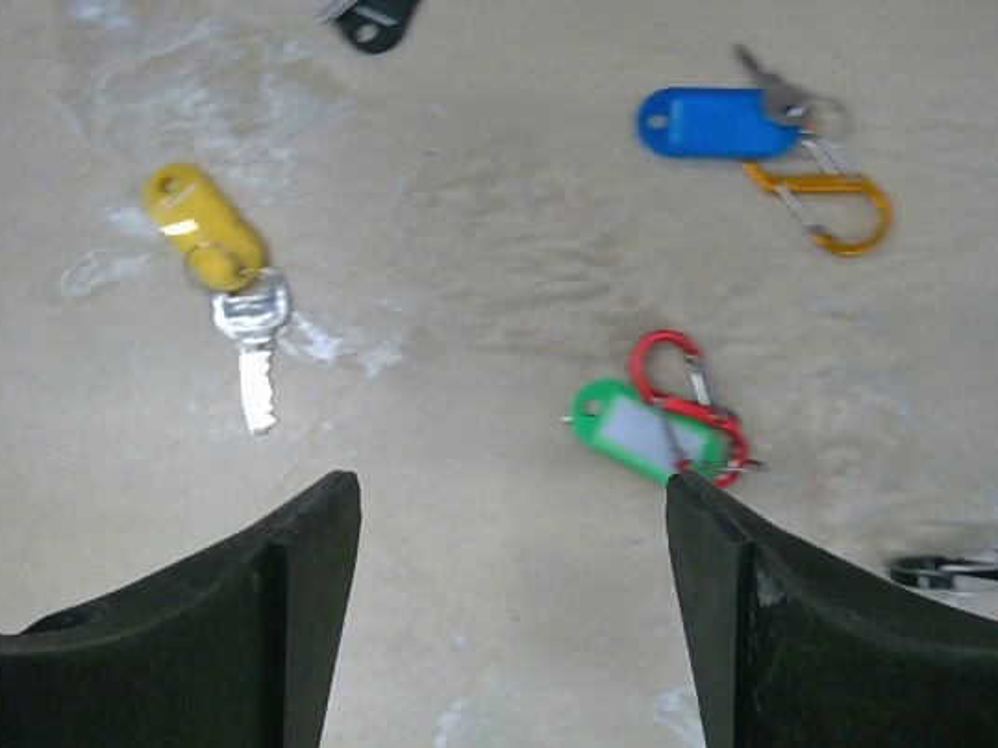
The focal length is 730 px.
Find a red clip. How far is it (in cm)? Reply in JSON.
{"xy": [700, 408], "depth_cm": 21.9}
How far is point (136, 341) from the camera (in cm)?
24.1
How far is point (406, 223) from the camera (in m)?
0.23
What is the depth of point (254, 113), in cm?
23.6
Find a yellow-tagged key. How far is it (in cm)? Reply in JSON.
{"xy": [223, 250], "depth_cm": 23.1}
